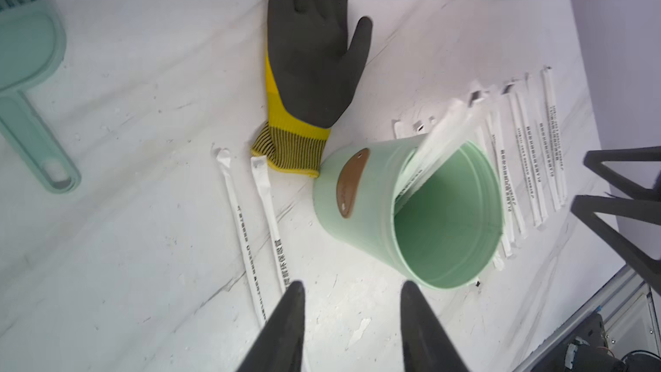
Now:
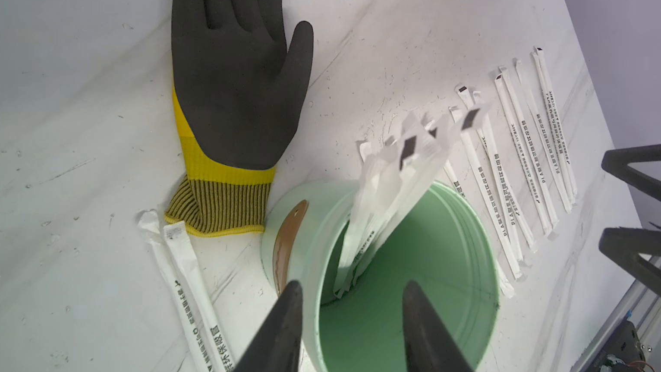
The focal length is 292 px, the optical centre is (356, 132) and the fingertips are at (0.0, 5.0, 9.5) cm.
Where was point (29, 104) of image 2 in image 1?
[164, 51]
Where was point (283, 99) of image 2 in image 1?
[344, 75]
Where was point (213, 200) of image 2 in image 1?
[285, 145]
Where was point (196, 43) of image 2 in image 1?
[285, 22]
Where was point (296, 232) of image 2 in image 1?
[364, 166]
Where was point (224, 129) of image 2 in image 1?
[299, 91]
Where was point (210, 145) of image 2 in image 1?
[289, 102]
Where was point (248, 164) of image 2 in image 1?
[313, 121]
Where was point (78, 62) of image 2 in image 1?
[199, 24]
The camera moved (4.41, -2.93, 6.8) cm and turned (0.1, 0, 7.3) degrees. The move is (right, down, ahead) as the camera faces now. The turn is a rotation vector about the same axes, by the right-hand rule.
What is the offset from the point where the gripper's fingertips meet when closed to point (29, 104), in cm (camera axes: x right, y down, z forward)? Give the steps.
In image 1: (164, 51)
Lens distortion: small
With the camera's turn undone = (164, 51) rotated by (-0.1, 0, -7.3) degrees = (155, 77)
Shift in x = 155 - 29 = 126 px
Pixels from centre = 155 - 356 = -201 px
Depth = (focal length × move right - pixels from centre × move ahead) / shift = (292 × 4.41 - (-201) × 6.8) / 126 = (1287.72 - (-1366.8)) / 126 = 2654.52 / 126 = 21.1 cm
Right of the camera ≈ -23.8 cm
Down from the camera ≈ -1.9 cm
From the fingertips = (right, down, depth) - fingertips = (-23.8, -1.9, 21.1) - (0.0, 5.0, 9.5) = (-23.8, -6.9, 11.6) cm
Between the fingers? no
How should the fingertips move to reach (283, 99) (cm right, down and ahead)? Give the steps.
In image 1: (344, 75)
Lens distortion: small
With the camera's turn undone = (344, 75) rotated by (-0.1, 0, -7.3) degrees = (337, 78)
Shift in x = 337 - 283 = 54 px
Pixels from centre = 337 - 356 = -19 px
Depth = (focal length × move right - pixels from centre × move ahead) / shift = (292 × 4.41 - (-19) × 6.8) / 54 = (1287.72 - (-129.2)) / 54 = 1416.92 / 54 = 26.2 cm
Right of the camera ≈ -6.6 cm
Down from the camera ≈ -2.8 cm
From the fingertips = (right, down, depth) - fingertips = (-6.6, -2.8, 26.2) - (0.0, 5.0, 9.5) = (-6.6, -7.8, 16.7) cm
Between the fingers? no
